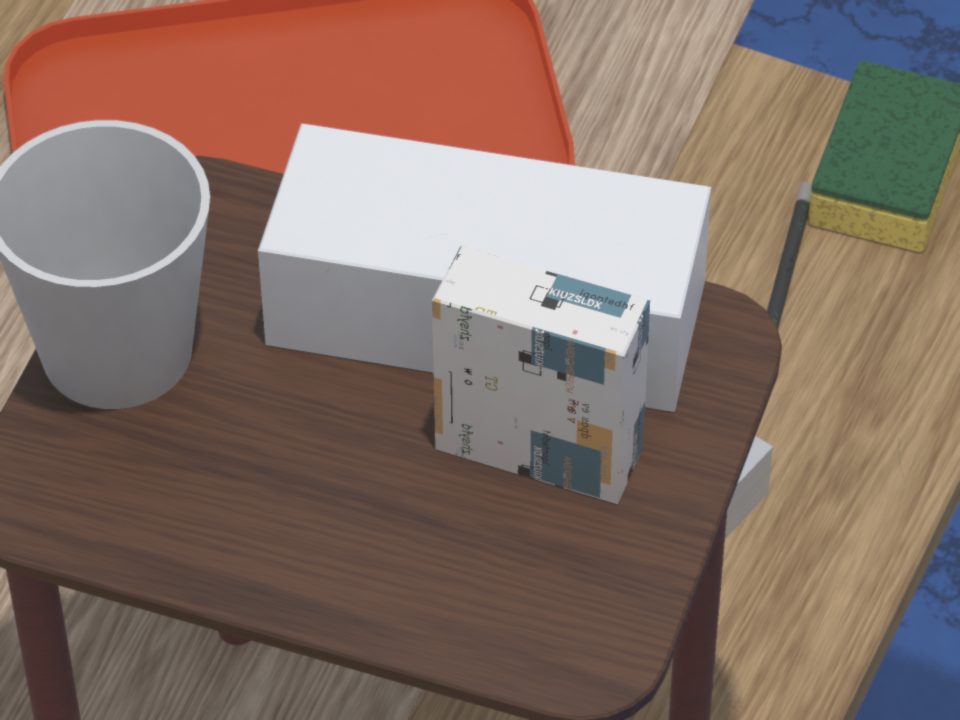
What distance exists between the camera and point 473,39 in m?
1.787

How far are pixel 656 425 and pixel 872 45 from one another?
1.702m

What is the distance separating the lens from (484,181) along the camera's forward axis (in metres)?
1.263

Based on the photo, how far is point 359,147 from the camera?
1.274 meters

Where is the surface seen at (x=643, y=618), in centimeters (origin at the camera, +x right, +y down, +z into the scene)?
(5.7, 8.9, 120.5)

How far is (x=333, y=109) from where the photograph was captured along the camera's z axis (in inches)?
69.14

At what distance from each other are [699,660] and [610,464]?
242 millimetres

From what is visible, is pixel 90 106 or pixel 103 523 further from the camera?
pixel 90 106

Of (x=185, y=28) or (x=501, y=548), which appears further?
(x=185, y=28)

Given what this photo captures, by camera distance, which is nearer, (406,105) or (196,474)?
(196,474)

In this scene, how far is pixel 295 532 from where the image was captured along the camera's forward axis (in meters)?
1.230

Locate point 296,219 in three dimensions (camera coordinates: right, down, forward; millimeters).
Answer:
(-66, -50, 1251)

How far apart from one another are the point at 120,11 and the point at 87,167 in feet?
1.777

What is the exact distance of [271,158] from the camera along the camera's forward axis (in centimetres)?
173.5

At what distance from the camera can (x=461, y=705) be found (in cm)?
153.2

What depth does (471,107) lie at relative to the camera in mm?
1757

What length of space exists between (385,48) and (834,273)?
266 millimetres
